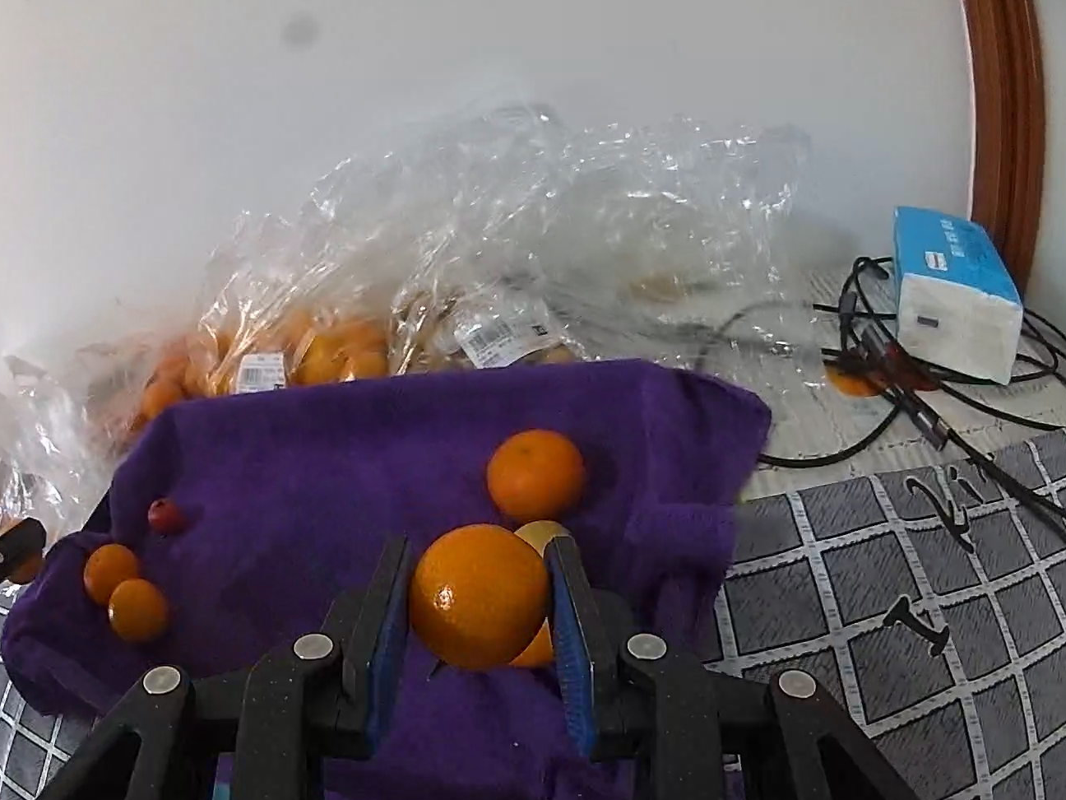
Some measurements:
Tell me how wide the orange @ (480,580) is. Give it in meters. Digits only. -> 0.028
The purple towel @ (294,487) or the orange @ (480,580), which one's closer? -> orange
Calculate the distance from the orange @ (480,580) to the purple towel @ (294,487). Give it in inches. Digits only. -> 8.0
